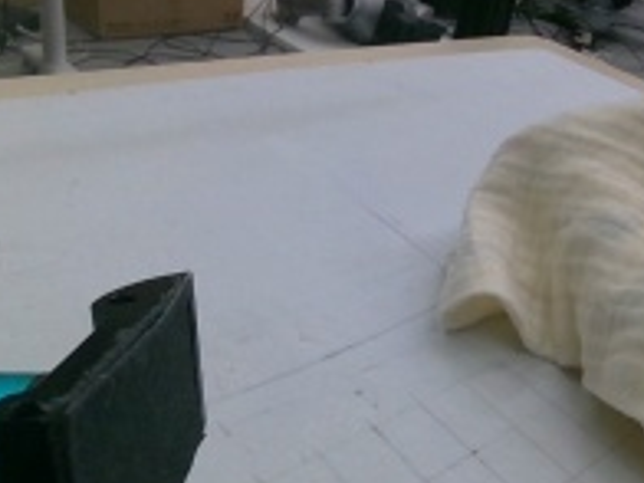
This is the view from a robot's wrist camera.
the surface at (343,18) to the surface at (70,116) dist:
2.239 meters.
Euclidean distance the surface at (323,425) to the surface at (596,93):
0.403 meters.
the surface at (139,461) distance from lens:
0.080 meters.
distance from camera to the surface at (596,93):
0.517 meters.
larger camera distance the surface at (619,346) or the surface at (70,116):
The surface at (70,116).
the surface at (31,238)/the surface at (323,425) closer to camera:
The surface at (323,425).
